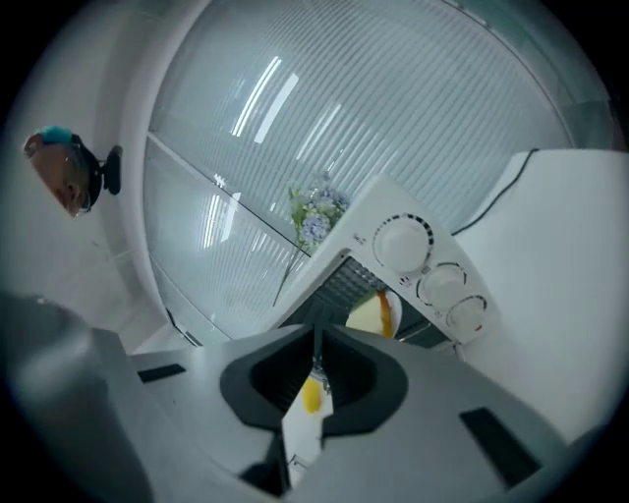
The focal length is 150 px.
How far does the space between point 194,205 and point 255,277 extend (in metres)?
0.461

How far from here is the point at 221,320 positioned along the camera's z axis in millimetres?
943

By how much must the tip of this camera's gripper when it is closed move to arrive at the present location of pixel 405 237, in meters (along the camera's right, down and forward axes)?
(0.079, -0.065, 0.002)

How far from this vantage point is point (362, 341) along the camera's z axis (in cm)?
7.4

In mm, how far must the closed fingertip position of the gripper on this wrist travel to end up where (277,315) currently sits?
139

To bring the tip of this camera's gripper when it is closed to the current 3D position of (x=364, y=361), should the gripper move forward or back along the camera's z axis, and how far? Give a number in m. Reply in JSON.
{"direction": "back", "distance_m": 0.047}

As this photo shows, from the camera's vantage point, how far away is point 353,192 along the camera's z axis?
0.384m

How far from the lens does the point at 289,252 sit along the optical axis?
522 millimetres

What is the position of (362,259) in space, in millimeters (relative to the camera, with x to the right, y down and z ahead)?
(44, 8, 141)

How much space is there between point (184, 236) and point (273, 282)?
0.632 m

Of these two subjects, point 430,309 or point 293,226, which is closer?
point 430,309

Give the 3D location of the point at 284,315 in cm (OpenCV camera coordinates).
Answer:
(-5.2, 10.3, 22.3)

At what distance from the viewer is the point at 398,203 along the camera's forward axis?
4.27 inches

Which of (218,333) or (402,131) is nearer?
(402,131)

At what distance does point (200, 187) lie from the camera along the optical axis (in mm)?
518

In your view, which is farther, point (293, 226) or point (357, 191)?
point (293, 226)

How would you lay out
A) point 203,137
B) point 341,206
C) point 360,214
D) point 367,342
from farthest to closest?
point 203,137
point 341,206
point 360,214
point 367,342

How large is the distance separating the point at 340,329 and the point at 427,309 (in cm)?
12.1

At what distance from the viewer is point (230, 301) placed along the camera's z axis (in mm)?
776

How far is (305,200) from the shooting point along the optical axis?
0.246 m

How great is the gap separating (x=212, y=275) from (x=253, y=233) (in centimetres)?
44.6

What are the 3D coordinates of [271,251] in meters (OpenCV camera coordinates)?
(-0.170, -0.004, 0.543)

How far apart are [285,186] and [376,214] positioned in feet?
1.272

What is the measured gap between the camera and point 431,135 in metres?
0.258

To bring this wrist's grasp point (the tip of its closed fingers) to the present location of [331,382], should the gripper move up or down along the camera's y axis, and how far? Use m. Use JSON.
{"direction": "down", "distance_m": 0.040}

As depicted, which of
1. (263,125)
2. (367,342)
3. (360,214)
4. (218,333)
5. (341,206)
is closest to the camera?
(367,342)

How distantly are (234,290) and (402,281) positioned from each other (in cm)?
80.6
